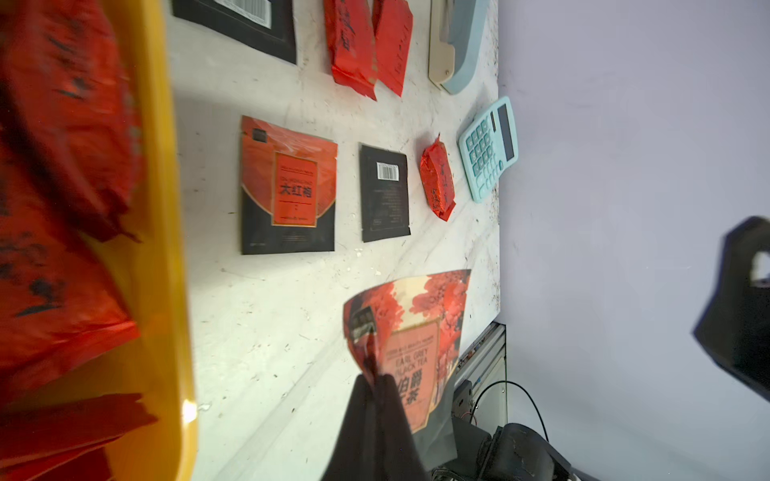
Question: depth check: moving the yellow storage box located at [167, 208] to the orange-fronted sachet, does it go closer to the camera or farther from it?
Answer: farther

Question: Is the width of the orange-fronted sachet greater than 5.3 centimeters? (yes/no)
Answer: yes

Question: Right or left? Which way must the yellow storage box located at [167, 208] be moved for it to appear horizontally centred in the photo?
Answer: right

